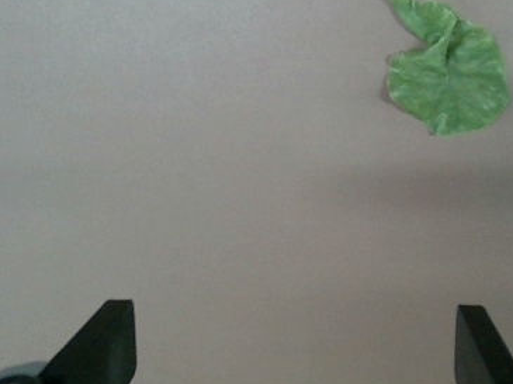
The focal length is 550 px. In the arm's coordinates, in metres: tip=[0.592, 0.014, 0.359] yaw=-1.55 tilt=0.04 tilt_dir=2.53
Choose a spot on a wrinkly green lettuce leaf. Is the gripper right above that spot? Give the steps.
Wrinkly green lettuce leaf: at (449, 83)
Where the gripper would land: (328, 145)
Gap right in the image ≈ 0.114 m
Gap up in the image ≈ 0.059 m
Image right, in the arm's axes = (cos(yaw), sin(yaw)) = (cos(-1.55), sin(-1.55)) = (0.021, -1.000)
Image up, in the arm's axes = (-sin(yaw), cos(yaw)) = (1.000, 0.021)
Move = gap right × image right + gap up × image up = 0.114 × (0.021, -1.000) + 0.059 × (1.000, 0.021) = (0.061, -0.113) m
Goal = tip + move = (0.592, 0.014) + (0.061, -0.113) = (0.653, -0.099) m
Length of the move = √(0.061² + (-0.113)²) = 0.128 m
Lined up (within 0.02 m)? 0.128 ≥ 0.02, so no
